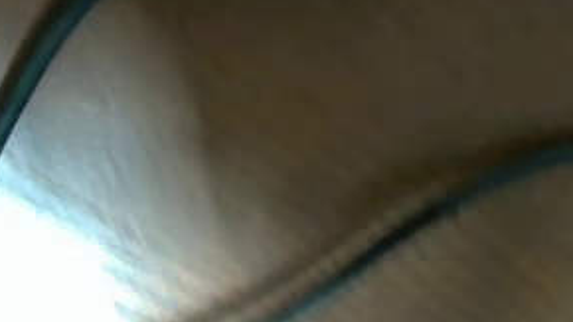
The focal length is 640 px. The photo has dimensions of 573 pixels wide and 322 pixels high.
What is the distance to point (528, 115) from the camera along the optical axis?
133mm

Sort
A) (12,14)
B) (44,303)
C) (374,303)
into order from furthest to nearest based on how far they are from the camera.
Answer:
1. (374,303)
2. (44,303)
3. (12,14)

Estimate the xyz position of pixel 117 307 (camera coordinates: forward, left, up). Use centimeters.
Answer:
(12.5, 3.4, -2.9)

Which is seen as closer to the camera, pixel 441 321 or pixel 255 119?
pixel 255 119

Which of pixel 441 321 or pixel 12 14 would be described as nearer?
pixel 12 14

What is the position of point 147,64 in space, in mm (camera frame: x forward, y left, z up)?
(108, 23, 16)

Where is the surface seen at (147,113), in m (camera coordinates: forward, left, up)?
(0.111, 0.024, 0.008)

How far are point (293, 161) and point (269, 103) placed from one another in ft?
0.042

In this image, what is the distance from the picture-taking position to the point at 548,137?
0.137m

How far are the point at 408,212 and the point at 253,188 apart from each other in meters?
0.034

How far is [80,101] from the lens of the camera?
10.7cm

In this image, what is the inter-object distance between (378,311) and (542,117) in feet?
0.176

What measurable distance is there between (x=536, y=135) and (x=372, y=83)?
0.040m

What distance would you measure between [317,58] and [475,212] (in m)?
0.052

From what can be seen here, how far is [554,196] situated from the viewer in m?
0.144

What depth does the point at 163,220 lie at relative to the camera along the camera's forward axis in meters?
0.120

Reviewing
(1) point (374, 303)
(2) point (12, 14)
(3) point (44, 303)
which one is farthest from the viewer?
(1) point (374, 303)

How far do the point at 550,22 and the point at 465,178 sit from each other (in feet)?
0.110

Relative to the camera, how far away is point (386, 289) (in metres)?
0.142

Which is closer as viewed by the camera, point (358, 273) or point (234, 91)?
point (234, 91)

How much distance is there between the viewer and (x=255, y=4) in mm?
108

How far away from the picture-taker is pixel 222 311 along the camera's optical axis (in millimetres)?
133

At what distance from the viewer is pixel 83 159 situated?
0.111 m
